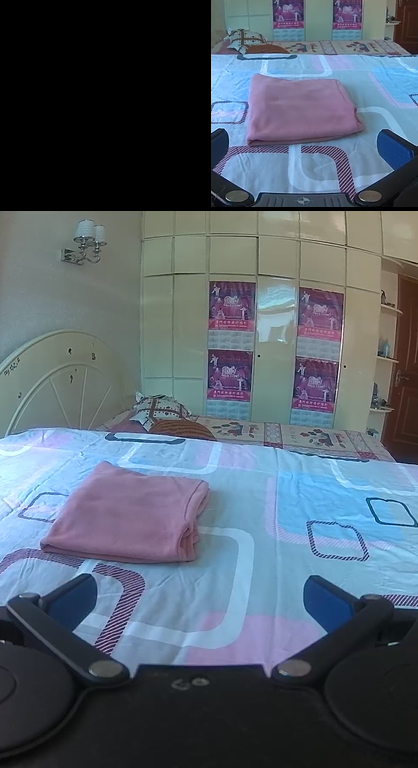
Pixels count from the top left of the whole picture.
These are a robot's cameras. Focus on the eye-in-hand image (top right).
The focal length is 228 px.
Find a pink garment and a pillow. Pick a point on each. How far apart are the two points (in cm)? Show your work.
Pink garment: at (300, 111), depth ~ 50.9 cm
Pillow: at (245, 39), depth ~ 197.8 cm
Difference across the image ~ 66.1 cm
Depth difference = 197.8 - 50.9 = 146.9 cm
Straight-line distance = sqrt(difference across the image**2 + depth difference**2) = sqrt(66.1**2 + 146.9**2) = 161.1 cm
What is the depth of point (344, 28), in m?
2.909
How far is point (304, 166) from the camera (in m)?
0.392
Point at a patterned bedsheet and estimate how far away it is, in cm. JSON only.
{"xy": [410, 85], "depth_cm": 69.7}
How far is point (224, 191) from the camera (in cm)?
6.3
